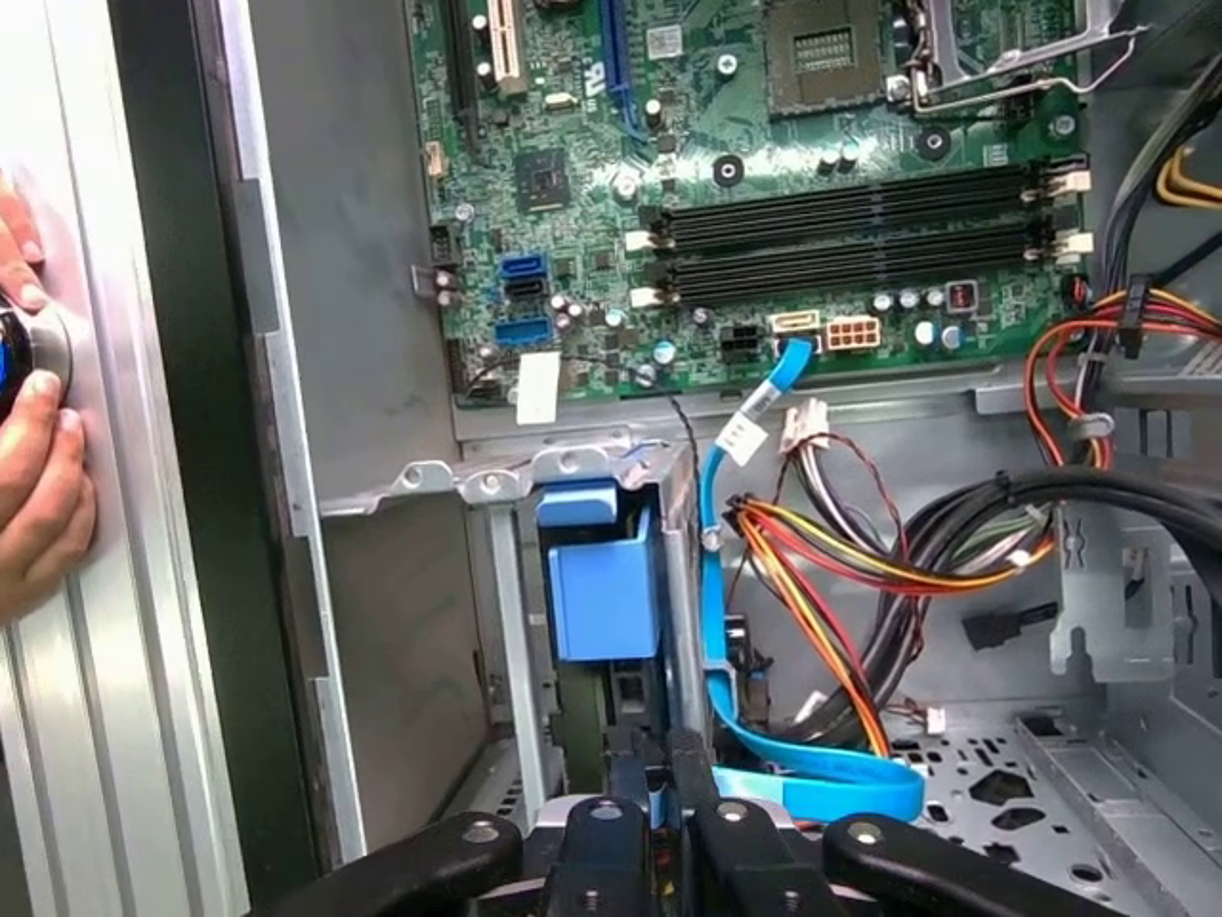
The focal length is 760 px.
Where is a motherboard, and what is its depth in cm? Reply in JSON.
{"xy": [680, 186], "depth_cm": 29.2}
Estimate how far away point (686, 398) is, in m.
0.309
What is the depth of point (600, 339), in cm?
30.3
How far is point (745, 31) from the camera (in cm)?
28.3
